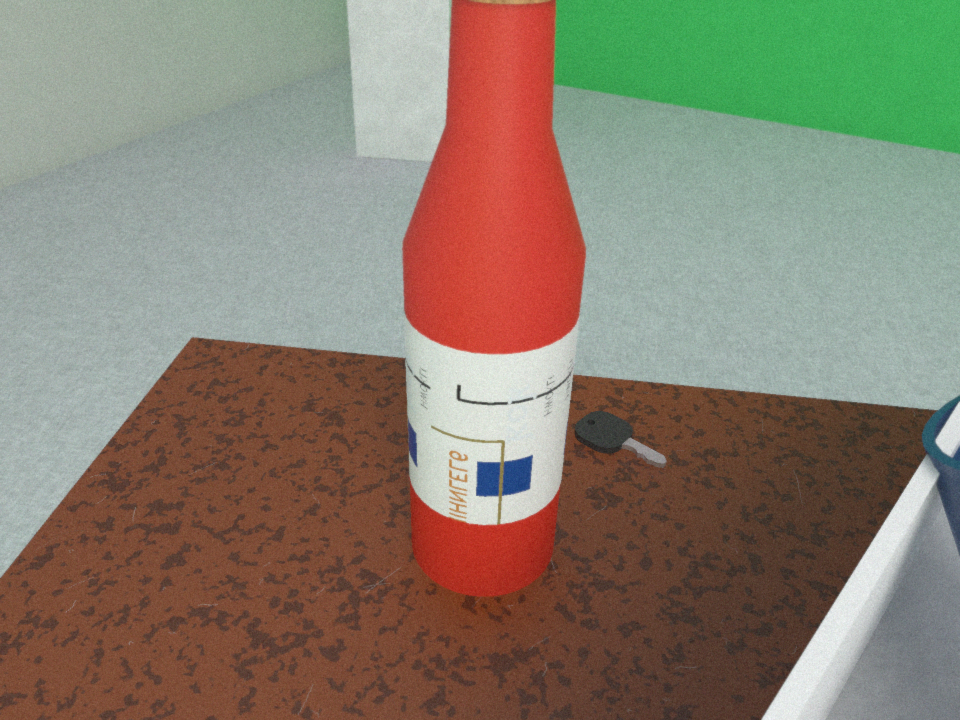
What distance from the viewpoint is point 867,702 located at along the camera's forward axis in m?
0.280

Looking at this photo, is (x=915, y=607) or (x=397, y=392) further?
(x=397, y=392)

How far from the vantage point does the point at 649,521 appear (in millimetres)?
352

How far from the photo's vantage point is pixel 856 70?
3100mm

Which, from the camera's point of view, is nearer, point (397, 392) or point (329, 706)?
point (329, 706)

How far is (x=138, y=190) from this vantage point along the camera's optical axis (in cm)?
259.3

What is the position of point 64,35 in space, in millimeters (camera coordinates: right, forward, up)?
(-1350, 2616, 1054)

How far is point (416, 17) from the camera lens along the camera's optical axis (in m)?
2.590

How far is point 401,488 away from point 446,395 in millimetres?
113

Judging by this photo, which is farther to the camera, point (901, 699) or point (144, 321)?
point (144, 321)

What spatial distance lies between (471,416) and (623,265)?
80.53 inches

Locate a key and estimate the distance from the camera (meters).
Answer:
(613, 437), 0.393 meters

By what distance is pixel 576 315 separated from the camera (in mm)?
264

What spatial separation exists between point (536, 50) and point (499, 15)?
0.046 feet

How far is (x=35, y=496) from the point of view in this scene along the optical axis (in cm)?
145.5

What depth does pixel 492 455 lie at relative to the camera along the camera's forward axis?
0.275 metres

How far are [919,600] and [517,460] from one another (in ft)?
0.574

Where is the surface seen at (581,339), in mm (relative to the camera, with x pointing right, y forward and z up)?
(244, 1932, 49)
